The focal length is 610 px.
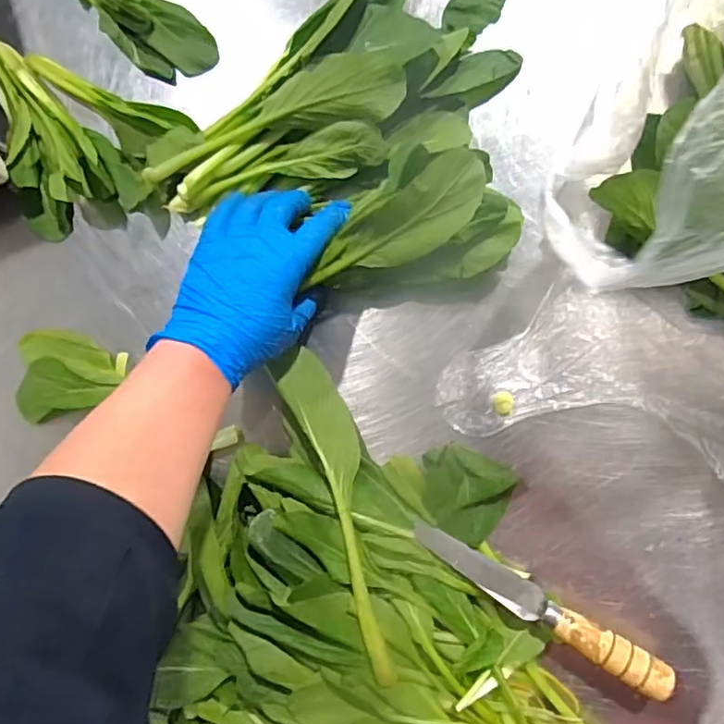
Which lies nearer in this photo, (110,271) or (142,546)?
(142,546)

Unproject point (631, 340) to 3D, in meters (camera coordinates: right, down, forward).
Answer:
(0.206, -0.016, 0.458)

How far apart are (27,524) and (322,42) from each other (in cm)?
38.0

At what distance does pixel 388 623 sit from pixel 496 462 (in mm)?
142

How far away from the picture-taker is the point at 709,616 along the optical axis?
0.45 meters

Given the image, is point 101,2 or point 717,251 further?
point 101,2

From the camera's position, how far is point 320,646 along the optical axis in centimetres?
44.3

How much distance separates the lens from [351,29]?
461 millimetres

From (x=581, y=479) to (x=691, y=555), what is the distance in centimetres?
9.4

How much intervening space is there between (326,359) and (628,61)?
321 mm

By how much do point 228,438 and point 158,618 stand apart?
0.22m

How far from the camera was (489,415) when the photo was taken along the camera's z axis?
0.48 metres

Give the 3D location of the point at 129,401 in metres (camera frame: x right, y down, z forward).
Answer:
(-0.135, 0.023, 0.361)

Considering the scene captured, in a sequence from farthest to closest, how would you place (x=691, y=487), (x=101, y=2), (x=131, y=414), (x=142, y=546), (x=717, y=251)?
1. (x=101, y=2)
2. (x=691, y=487)
3. (x=131, y=414)
4. (x=142, y=546)
5. (x=717, y=251)

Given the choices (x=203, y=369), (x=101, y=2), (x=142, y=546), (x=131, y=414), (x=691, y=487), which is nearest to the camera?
(x=142, y=546)

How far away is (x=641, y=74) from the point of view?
43.6 cm

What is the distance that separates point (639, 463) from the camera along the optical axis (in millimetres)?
454

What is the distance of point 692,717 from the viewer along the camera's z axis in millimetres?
447

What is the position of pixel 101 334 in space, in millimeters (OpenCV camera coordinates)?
(-227, -24, 541)

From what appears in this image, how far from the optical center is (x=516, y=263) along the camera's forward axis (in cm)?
47.7

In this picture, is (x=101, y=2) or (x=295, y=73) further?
(x=101, y=2)

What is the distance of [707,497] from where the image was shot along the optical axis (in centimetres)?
43.8

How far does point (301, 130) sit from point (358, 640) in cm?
38.9
